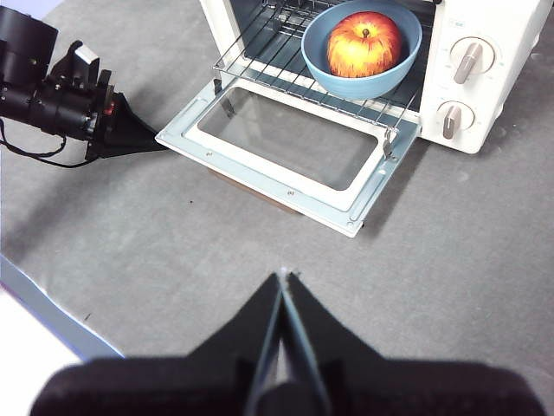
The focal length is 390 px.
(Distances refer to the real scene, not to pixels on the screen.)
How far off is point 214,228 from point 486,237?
305 millimetres

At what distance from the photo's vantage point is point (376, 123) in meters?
0.457

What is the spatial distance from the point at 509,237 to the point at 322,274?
0.198m

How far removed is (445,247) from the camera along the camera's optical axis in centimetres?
41.5

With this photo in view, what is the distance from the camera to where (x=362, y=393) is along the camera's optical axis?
5.3cm

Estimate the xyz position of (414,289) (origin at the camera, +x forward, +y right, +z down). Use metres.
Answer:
(0.399, 0.133, 0.085)

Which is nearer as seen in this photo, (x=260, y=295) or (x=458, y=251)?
(x=260, y=295)

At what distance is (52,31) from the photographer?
0.418 meters

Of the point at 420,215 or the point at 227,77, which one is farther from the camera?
the point at 227,77

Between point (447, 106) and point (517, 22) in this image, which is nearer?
point (517, 22)

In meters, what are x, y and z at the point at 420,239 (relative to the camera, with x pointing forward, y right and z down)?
(0.425, 0.148, 0.036)

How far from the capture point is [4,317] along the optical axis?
46.4 centimetres

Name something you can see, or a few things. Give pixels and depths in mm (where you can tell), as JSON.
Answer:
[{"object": "wire rack", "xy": [278, 60]}, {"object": "apple", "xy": [363, 43], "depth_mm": 375}]

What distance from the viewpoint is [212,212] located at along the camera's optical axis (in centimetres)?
48.9

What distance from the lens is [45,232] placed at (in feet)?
1.692

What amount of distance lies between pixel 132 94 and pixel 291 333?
613 mm

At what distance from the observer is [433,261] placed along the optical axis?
41.1cm

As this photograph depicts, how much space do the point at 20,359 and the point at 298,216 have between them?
35.0 centimetres
